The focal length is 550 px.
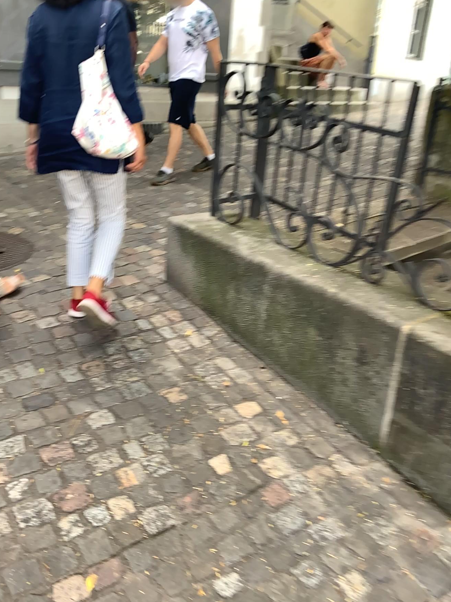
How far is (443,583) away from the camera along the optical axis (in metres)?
1.63

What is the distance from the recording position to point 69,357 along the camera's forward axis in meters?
2.44

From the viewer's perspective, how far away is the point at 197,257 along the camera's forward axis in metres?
2.89

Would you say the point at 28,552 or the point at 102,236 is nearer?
the point at 28,552

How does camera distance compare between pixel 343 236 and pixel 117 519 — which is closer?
pixel 117 519

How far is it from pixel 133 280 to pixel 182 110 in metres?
2.23

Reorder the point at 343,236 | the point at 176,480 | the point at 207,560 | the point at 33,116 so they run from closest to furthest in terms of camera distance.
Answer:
1. the point at 207,560
2. the point at 176,480
3. the point at 33,116
4. the point at 343,236

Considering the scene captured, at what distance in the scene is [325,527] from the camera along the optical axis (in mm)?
1761

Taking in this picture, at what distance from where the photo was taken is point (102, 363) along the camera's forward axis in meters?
2.43

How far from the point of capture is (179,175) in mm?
4957

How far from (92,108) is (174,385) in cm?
118

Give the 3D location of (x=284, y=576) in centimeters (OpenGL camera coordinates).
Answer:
(17, -79, -159)

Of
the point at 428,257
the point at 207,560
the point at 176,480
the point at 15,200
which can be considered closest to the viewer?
the point at 207,560

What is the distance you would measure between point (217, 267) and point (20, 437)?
4.04ft

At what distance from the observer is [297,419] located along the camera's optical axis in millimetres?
2239

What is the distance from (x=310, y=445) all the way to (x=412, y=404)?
1.39 feet

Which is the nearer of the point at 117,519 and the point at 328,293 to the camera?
the point at 117,519

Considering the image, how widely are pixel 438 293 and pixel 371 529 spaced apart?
2.89ft

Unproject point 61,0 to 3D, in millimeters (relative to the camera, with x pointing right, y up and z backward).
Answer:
(-653, 1195, -2158)

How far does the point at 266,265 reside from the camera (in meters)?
2.40

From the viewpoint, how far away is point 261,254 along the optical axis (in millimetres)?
2507

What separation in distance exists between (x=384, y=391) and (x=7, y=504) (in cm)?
133

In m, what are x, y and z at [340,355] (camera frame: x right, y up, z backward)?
(0.46, -0.21, -2.15)
